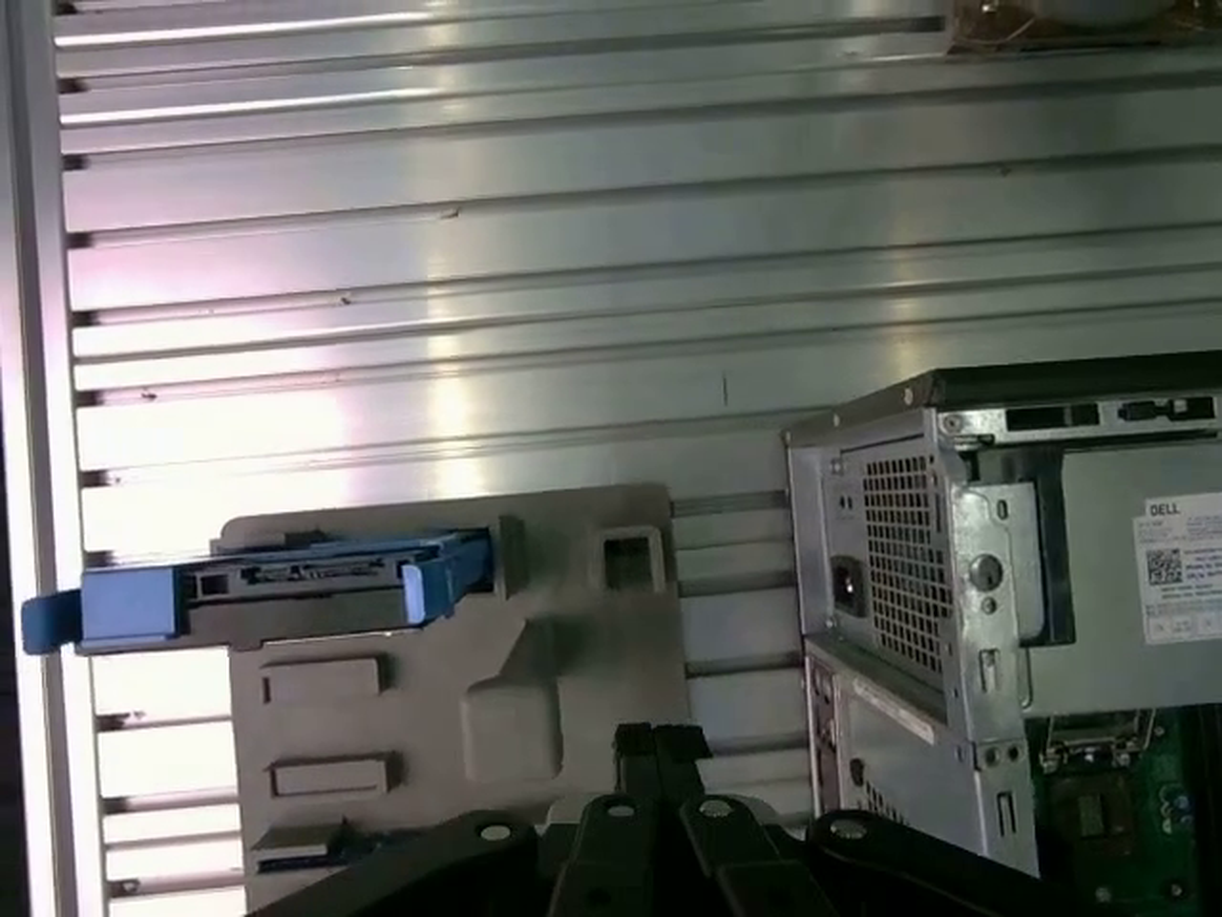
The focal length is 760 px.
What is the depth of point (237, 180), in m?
0.38
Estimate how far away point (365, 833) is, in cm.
35.6
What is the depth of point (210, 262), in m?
0.38
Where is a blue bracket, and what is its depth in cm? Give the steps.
Position in the image: (125, 606)
Edge pixels: (254, 553), (262, 640)
Size in the image = √((262 - 254)² + (640 - 553)²) = 87 px
Physical size ≈ 2.6 cm
Distance = focal length × physical size / size in the image = 760 × 2.6 / 87 = 22.7 cm
